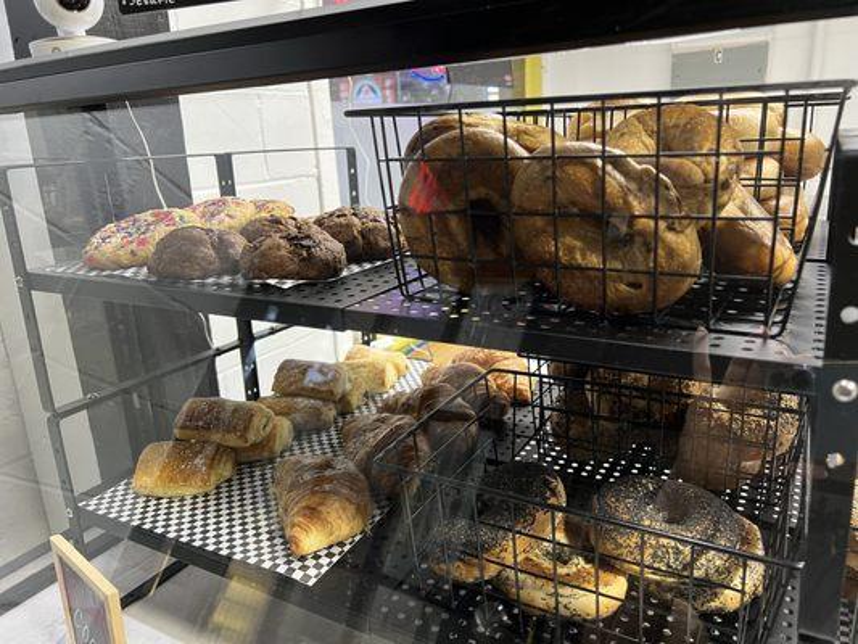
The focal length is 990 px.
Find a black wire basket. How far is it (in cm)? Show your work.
Pixel: (614, 202)
Edges: (387, 202), (821, 202)
Size in the image = 821 - 387 = 434 px
Actual size ≈ 25.0 cm
Distance = focal length · actual size / size in the image = 990 · 25.0 / 434 = 57.0 cm
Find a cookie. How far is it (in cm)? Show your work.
Pixel: (134, 239)
Edges: (84, 261), (193, 213)
Size in the image = √((193 - 84)² + (261 - 213)²) = 119 px
Actual size ≈ 10.1 cm
Distance = focal length · actual size / size in the image = 990 · 10.1 / 119 = 84.0 cm
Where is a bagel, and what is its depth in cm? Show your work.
Pixel: (591, 229)
Edges: (519, 173), (688, 288)
Size in the image = √((688 - 519)² + (288 - 173)²) = 204 px
Actual size ≈ 11.7 cm
Distance = focal length · actual size / size in the image = 990 · 11.7 / 204 = 56.8 cm
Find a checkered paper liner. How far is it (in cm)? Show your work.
Pixel: (242, 509)
Edges: (81, 506), (419, 383)
Size in the image = √((419 - 81)² + (506 - 383)²) = 360 px
Actual size ≈ 29.5 cm
Distance = focal length · actual size / size in the image = 990 · 29.5 / 360 = 81.1 cm
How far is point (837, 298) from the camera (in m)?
0.494
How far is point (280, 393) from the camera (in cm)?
93.8
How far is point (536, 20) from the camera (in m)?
0.501
